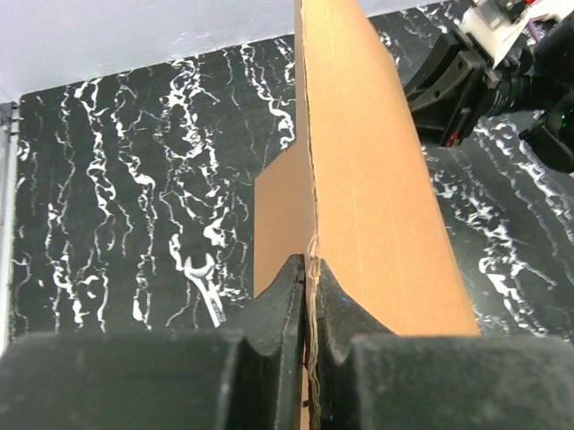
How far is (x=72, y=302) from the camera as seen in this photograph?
1.582 ft

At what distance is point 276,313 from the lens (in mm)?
89

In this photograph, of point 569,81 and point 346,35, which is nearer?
point 346,35

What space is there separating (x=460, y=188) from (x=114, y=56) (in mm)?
577

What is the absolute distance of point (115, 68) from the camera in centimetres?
66.6

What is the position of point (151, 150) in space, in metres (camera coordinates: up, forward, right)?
(0.096, 0.586, -0.199)

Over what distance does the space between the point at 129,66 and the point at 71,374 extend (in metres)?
0.732

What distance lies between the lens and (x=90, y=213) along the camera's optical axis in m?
0.540

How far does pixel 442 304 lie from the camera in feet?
0.748

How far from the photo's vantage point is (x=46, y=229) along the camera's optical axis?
534 millimetres

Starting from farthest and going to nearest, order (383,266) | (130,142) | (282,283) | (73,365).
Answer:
(130,142)
(383,266)
(282,283)
(73,365)

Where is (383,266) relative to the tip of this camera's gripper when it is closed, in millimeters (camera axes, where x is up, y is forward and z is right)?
(-7, 44, 41)

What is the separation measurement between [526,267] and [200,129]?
1.608ft

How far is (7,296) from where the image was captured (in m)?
0.497

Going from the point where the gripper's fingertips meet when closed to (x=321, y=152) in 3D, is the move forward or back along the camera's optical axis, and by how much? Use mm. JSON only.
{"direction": "forward", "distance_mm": 30}

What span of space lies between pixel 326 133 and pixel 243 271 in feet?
1.064

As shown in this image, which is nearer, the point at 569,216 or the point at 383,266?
the point at 383,266

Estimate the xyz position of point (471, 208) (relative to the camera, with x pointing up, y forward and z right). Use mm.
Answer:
(9, 500, 246)

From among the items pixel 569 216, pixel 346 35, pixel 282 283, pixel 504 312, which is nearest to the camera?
pixel 282 283

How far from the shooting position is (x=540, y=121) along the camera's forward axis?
1.244ft

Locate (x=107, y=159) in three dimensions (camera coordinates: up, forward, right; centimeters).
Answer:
(8.2, 58.3, -26.1)

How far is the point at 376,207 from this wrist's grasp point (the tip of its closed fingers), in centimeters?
7.3

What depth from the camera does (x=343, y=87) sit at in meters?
0.216

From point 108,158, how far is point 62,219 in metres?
0.108

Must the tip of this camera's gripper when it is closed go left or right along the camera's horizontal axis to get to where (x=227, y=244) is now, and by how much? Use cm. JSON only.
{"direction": "left", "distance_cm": 8.4}

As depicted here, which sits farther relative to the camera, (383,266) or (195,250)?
(195,250)

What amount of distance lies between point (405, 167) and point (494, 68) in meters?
0.185
